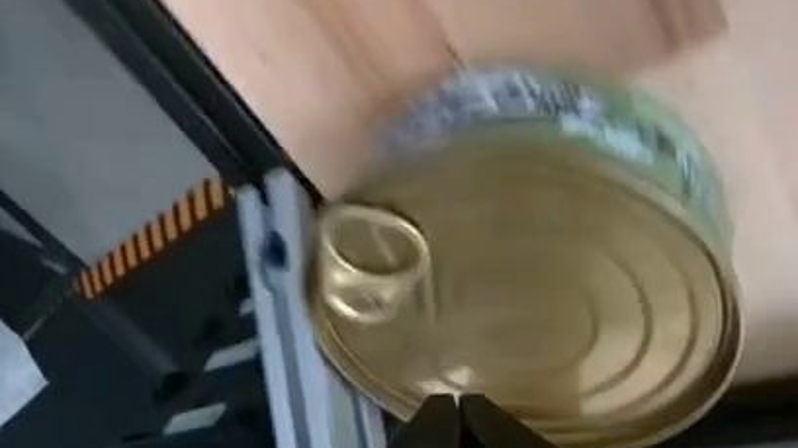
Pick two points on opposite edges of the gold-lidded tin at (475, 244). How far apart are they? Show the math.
Physical span ≈ 7.7 cm
Edge pixels: (324, 211), (738, 303)
Span in pixels = √((738 - 324)² + (303 - 211)²) = 424 px
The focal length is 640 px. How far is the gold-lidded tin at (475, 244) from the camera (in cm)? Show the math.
Depth = focal length × physical span / span in pixels = 640 × 7.7 / 424 = 11.6 cm
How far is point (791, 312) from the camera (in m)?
0.146
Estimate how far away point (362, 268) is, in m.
0.126
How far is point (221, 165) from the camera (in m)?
0.159
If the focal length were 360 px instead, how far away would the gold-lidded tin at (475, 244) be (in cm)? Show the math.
Depth = focal length × physical span / span in pixels = 360 × 7.7 / 424 = 6.5 cm
